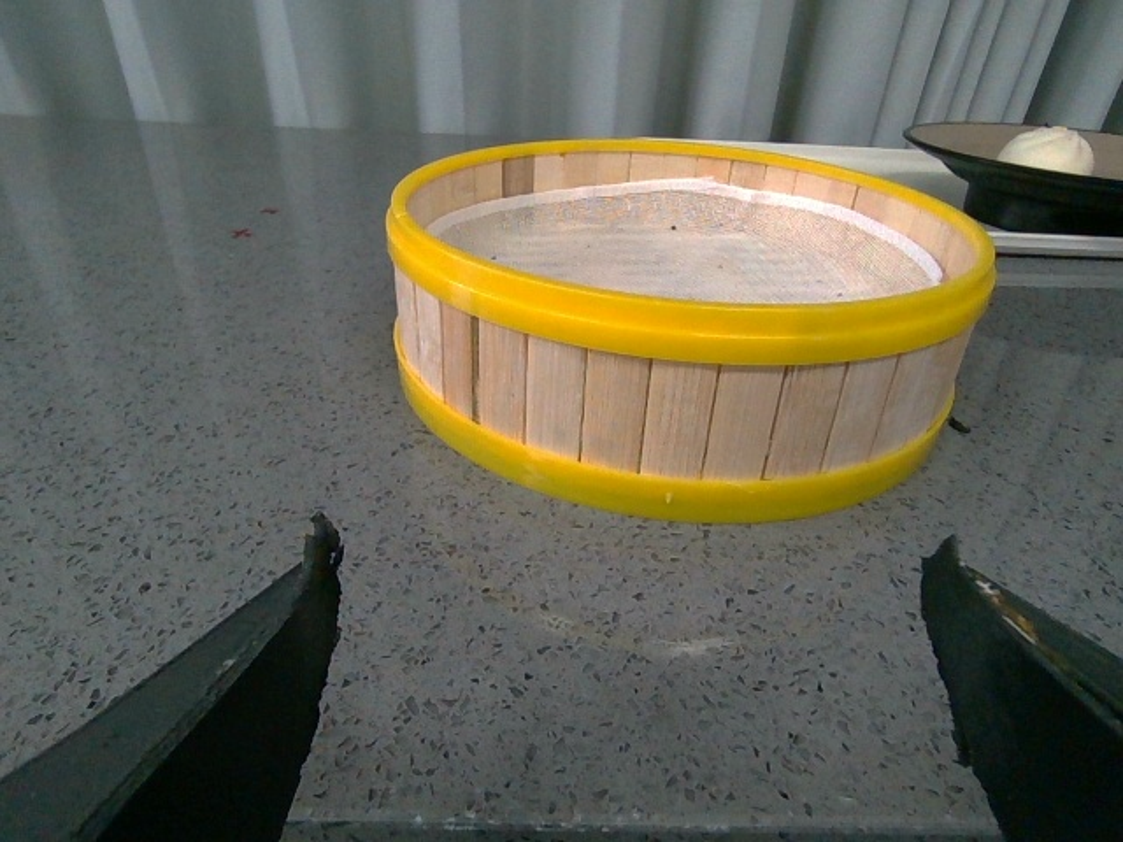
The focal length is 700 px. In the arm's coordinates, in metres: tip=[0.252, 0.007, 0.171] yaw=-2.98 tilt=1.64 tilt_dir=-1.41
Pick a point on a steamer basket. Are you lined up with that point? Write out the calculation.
Steamer basket: at (609, 399)
Spot straight below the gripper: (600, 834)
Error right in the image: about 0.005 m
Error up in the image: about 0.091 m
Image right, in the arm's axes = (cos(yaw), sin(yaw)) = (cos(-2.98), sin(-2.98)) = (-0.987, -0.161)
Image up, in the arm's axes = (-sin(yaw), cos(yaw)) = (0.161, -0.987)
Move = error right * image right + error up * image up = 0.005 * (-0.987, -0.161) + 0.091 * (0.161, -0.987) = (0.010, -0.091) m
Goal = tip + move = (0.252, 0.007) + (0.010, -0.091) = (0.262, -0.084) m
Distance to move = sqrt(0.010^2 + (-0.091)^2) = 0.092 m
Lined up (within 0.02 m)? 0.092 >= 0.02, so no
